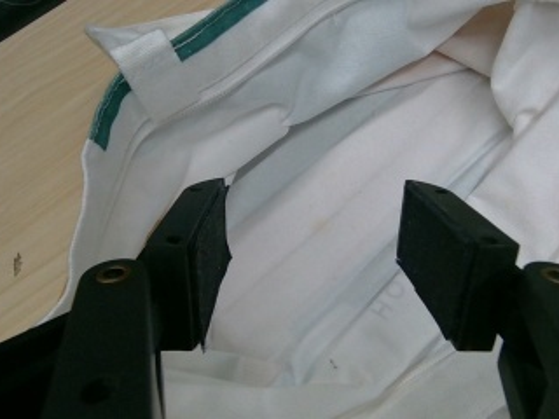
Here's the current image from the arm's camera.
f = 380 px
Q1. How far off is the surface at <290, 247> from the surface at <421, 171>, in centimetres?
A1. around 9.1 centimetres

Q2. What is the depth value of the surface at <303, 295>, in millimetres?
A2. around 210 millimetres

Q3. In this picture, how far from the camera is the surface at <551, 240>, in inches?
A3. around 7.1 inches

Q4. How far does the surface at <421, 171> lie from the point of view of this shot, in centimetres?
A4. around 22.7 centimetres

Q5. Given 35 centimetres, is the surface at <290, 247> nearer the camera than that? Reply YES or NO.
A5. YES

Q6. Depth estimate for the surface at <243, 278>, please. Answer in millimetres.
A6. around 221 millimetres

